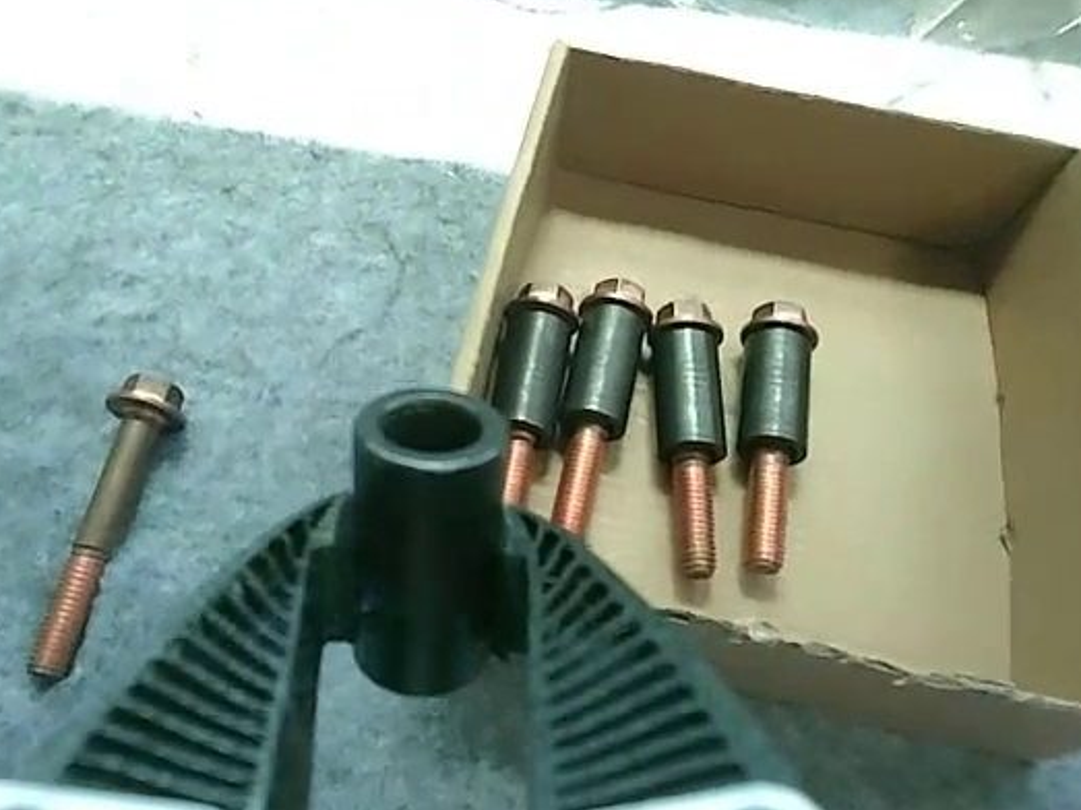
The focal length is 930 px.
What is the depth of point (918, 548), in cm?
24.2
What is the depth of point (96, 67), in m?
0.319
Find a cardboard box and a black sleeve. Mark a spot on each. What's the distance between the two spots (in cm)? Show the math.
Cardboard box: at (782, 164), depth ≈ 28.2 cm
Black sleeve: at (426, 515), depth ≈ 10.6 cm
Offset across the image ≈ 12.4 cm
Depth offset = 28.2 - 10.6 = 17.6 cm
Distance = √(offset across the image² + depth offset²) = √(12.4² + 17.6²) = 21.5 cm
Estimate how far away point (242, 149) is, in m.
0.304
